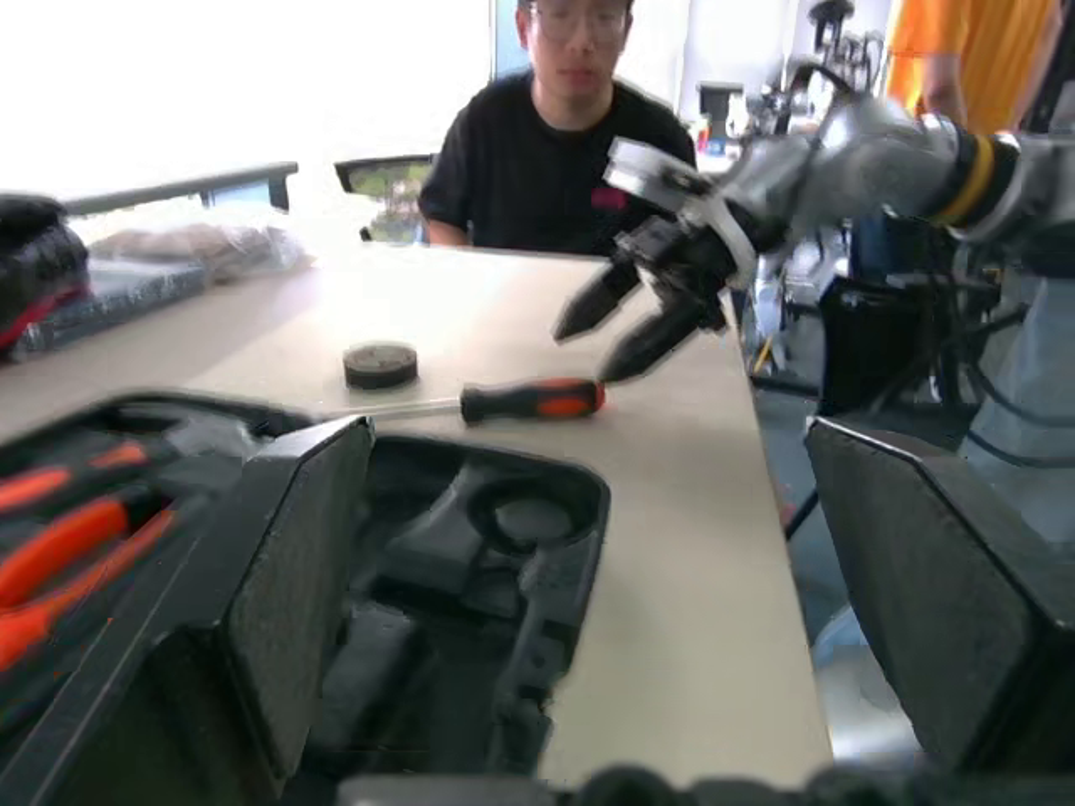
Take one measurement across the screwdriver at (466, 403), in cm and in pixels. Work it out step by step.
Real size ≈ 16.3 cm
Endpoints: (348, 410), (603, 396)
Size in pixels = √((603 - 348)² + (410 - 396)²) = 255 px
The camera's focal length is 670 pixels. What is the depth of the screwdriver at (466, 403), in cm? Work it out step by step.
Depth = focal length × real size / size in pixels = 670 × 16.3 / 255 = 42.8 cm
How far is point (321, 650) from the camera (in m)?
0.081
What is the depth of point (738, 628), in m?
0.259
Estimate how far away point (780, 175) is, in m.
0.394
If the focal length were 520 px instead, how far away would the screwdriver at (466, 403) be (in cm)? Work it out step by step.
Depth = focal length × real size / size in pixels = 520 × 16.3 / 255 = 33.2 cm
